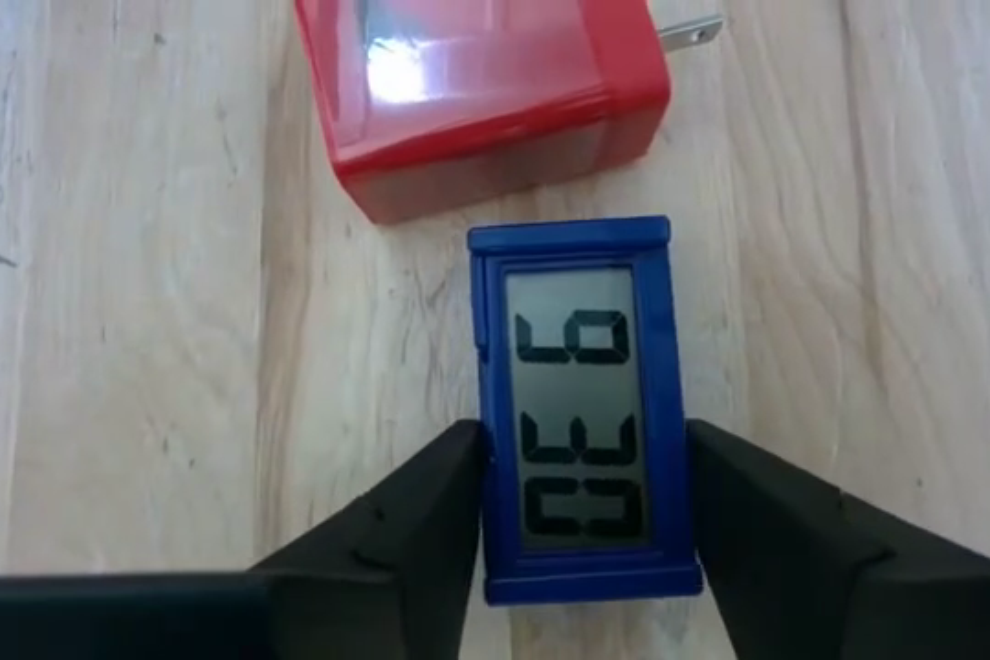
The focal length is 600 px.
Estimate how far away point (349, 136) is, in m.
0.097
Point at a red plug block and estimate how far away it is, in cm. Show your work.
Position in the image: (479, 83)
Endpoints: (319, 112), (664, 112)
Size in pixels = 664 − 319 = 345 px
Actual size ≈ 5.8 cm
Distance = focal length × actual size ÷ size in pixels = 600 × 5.8 ÷ 345 = 10.1 cm
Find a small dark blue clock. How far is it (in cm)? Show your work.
Position in the image: (576, 404)
Endpoints: (574, 220), (595, 599)
Size in pixels = √((595 − 574)² + (599 − 220)²) = 380 px
Actual size ≈ 6.1 cm
Distance = focal length × actual size ÷ size in pixels = 600 × 6.1 ÷ 380 = 9.6 cm
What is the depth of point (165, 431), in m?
0.117
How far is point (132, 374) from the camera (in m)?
0.119
